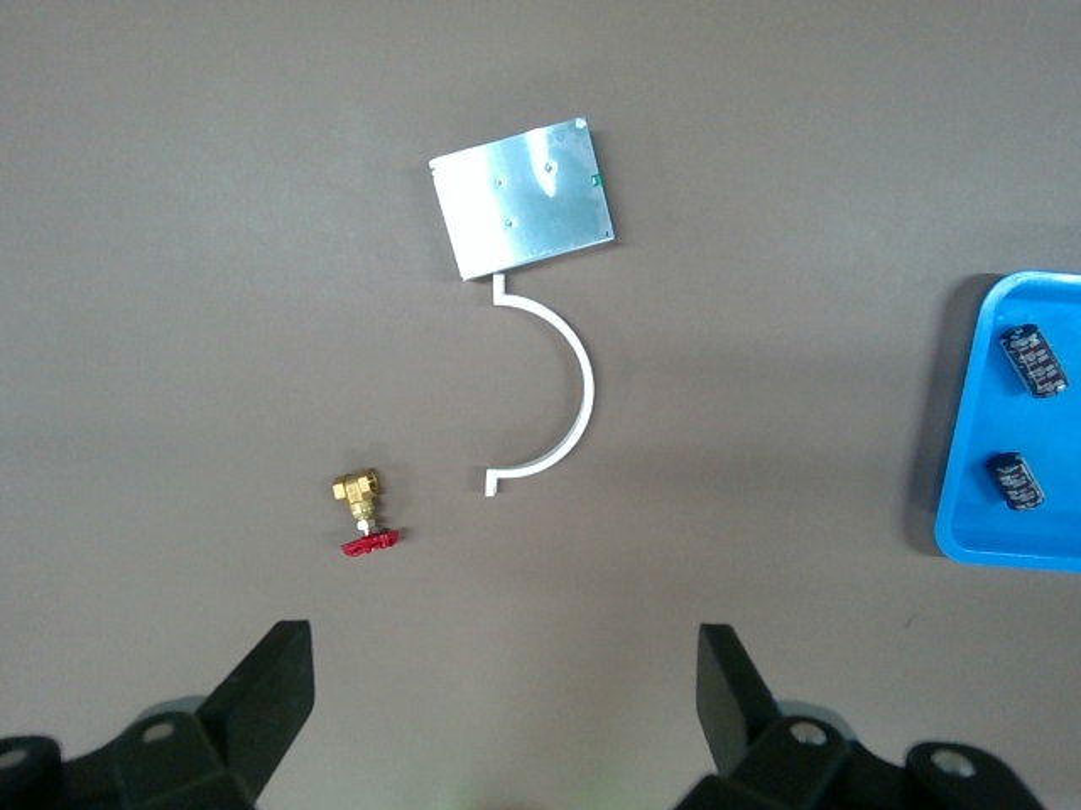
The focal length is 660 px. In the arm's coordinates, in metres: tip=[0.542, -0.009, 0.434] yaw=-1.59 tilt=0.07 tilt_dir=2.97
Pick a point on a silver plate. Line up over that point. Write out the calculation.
Silver plate: pixel (524, 201)
Going straight down, the gripper lands at: (540, 403)
Offset right in the image ≈ -0.009 m
Offset up in the image ≈ 0.171 m
Image right, in the arm's axes = (cos(yaw), sin(yaw)) = (cos(-1.59), sin(-1.59)) = (-0.019, -1.000)
Image up, in the arm's axes = (-sin(yaw), cos(yaw)) = (1.000, -0.019)
Move = offset right × image right + offset up × image up = -0.009 × (-0.019, -1.000) + 0.171 × (1.000, -0.019) = (0.171, 0.006) m
New position = tip + move = (0.542, -0.009) + (0.171, 0.006) = (0.713, -0.003) m
Distance to move = √(0.171² + 0.006²) = 0.171 m
Already lined up (within 0.02 m)? 0.171 ≥ 0.02, so no
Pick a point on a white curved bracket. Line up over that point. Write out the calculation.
White curved bracket: pixel (500, 296)
Going straight down, the gripper lands at: (540, 403)
Offset right in the image ≈ -0.032 m
Offset up in the image ≈ 0.096 m
Image right, in the arm's axes = (cos(yaw), sin(yaw)) = (cos(-1.59), sin(-1.59)) = (-0.019, -1.000)
Image up, in the arm's axes = (-sin(yaw), cos(yaw)) = (1.000, -0.019)
Move = offset right × image right + offset up × image up = -0.032 × (-0.019, -1.000) + 0.096 × (1.000, -0.019) = (0.097, 0.030) m
New position = tip + move = (0.542, -0.009) + (0.097, 0.030) = (0.639, 0.021) m
Distance to move = √(0.097² + 0.030²) = 0.102 m
Already lined up (within 0.02 m)? 0.102 ≥ 0.02, so no
